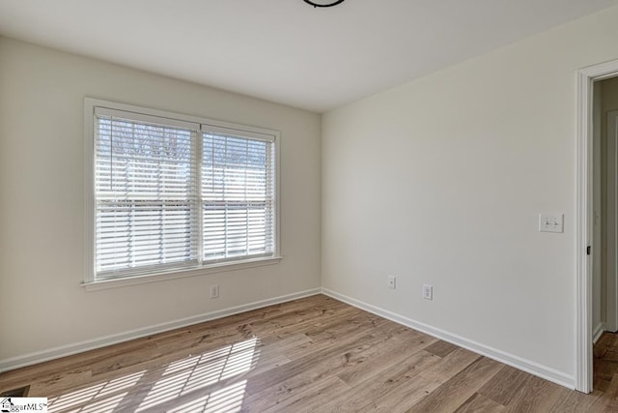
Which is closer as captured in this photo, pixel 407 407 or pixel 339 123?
pixel 407 407

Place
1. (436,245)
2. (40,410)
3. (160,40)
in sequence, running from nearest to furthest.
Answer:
(40,410), (160,40), (436,245)

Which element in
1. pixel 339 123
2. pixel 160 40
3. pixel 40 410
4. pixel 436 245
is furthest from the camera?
pixel 339 123

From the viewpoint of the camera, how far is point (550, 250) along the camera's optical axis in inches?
83.1

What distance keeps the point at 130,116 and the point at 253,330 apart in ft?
7.50

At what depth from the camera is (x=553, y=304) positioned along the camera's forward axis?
6.88 ft

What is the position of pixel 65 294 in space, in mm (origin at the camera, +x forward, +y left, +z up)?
(2426, 1984, -715)

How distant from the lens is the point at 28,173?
2.28 m

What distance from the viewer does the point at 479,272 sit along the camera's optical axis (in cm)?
249

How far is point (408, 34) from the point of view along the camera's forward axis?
7.09 feet

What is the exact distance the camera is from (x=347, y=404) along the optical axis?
1.85 metres

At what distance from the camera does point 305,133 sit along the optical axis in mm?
3926

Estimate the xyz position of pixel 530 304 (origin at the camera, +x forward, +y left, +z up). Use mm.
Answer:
(2205, -1639, -721)

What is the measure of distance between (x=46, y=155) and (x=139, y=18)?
1307 millimetres

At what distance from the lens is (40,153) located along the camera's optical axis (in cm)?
231

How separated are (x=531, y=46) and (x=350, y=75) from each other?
4.66ft

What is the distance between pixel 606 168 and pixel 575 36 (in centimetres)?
152

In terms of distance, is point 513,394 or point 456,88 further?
point 456,88

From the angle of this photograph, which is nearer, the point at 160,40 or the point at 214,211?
the point at 160,40

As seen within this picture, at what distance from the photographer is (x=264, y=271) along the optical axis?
357 centimetres

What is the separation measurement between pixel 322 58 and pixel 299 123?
1.36 meters

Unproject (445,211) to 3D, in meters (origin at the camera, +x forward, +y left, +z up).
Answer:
(2.72, -1.25, -0.04)

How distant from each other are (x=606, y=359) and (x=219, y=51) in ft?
12.8
